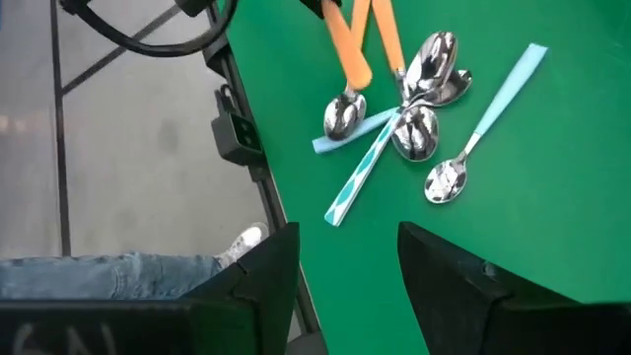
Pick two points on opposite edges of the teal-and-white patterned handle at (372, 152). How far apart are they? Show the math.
Real size ≈ 12.4 cm
Edges: (330, 223), (398, 109)
Apparent size = √((398 - 330)² + (223 - 109)²) = 133 px
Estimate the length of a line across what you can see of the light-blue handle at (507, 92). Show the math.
Real size ≈ 8.6 cm
Edges: (480, 134), (539, 45)
Apparent size = √((539 - 480)² + (134 - 45)²) = 107 px
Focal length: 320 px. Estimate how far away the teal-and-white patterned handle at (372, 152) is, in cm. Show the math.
Depth = focal length × real size / apparent size = 320 × 12.4 / 133 = 29.8 cm
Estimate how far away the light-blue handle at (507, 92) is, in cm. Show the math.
Depth = focal length × real size / apparent size = 320 × 8.6 / 107 = 25.7 cm
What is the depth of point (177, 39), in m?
1.69
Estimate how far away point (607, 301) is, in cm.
22.3
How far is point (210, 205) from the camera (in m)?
1.39
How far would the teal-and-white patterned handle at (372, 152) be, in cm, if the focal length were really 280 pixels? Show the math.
Depth = focal length × real size / apparent size = 280 × 12.4 / 133 = 26.1 cm
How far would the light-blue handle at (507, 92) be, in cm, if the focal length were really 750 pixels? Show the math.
Depth = focal length × real size / apparent size = 750 × 8.6 / 107 = 60.3 cm
